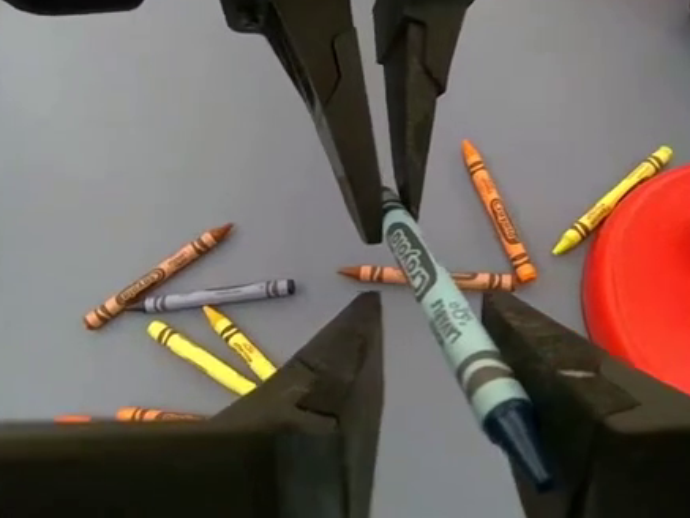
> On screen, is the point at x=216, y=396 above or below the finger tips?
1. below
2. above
1
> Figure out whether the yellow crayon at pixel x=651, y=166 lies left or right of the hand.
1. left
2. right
2
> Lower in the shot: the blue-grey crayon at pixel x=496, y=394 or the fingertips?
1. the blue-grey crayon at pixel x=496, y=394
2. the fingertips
1
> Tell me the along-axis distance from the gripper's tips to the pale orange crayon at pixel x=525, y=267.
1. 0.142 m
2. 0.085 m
1
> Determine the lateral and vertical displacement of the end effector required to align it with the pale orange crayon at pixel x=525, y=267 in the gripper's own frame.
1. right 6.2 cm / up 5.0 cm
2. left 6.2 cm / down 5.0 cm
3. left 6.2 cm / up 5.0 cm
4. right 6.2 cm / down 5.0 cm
4
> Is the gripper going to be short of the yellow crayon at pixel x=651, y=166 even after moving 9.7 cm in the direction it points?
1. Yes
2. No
1
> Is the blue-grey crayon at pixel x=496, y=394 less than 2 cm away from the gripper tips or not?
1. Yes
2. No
2
